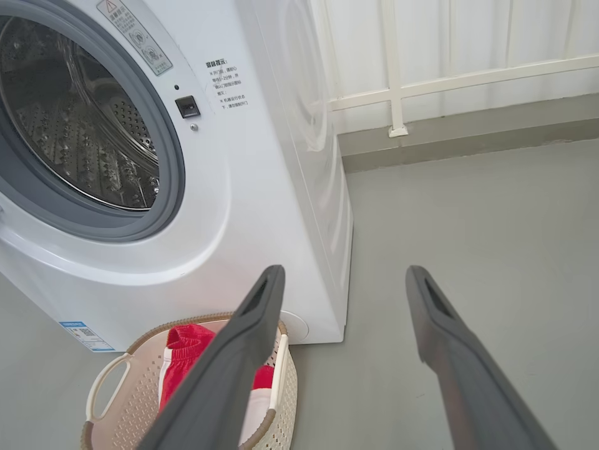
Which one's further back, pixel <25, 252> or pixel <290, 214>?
Pixel <25, 252>

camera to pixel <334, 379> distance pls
52.9cm

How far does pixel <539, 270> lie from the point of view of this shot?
56.3cm

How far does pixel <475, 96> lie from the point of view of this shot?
109.2cm

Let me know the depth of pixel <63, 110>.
65.0cm

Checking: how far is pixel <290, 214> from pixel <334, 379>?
31.6cm

